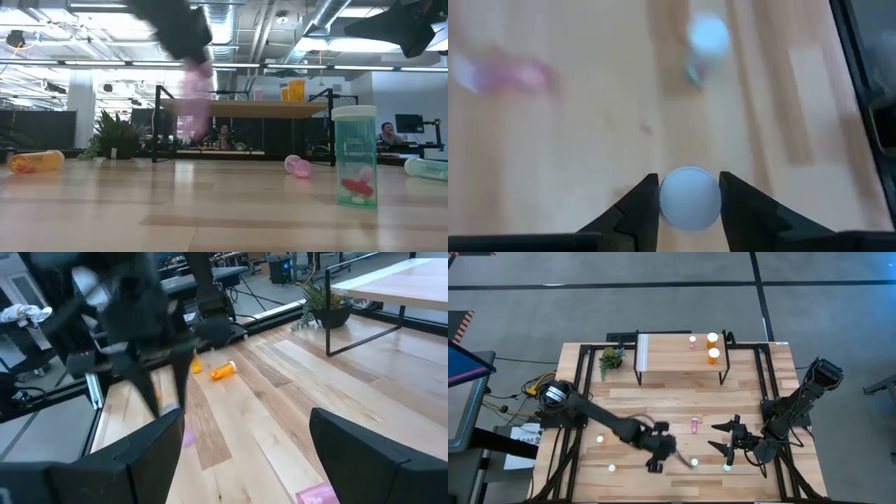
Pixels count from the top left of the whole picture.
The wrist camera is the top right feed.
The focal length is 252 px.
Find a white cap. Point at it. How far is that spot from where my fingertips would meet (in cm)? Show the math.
Where the fingertips would meet: at (687, 185), depth: about 11.0 cm
White cap: at (688, 202), depth: about 10.0 cm
Ahead = object depth - fingertip depth = 10.0 - 11.0 = -1.0 cm
Right of the fingertips: about 0.0 cm
Down from the fingertips: about 0.5 cm
Distance = sqrt(ahead^2 + right^2 + down^2) = sqrt((-1.0)^2 + 0.0^2 + 0.5^2) = 1.1 cm
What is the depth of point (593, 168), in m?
0.213
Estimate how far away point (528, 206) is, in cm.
20.5
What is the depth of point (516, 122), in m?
0.219
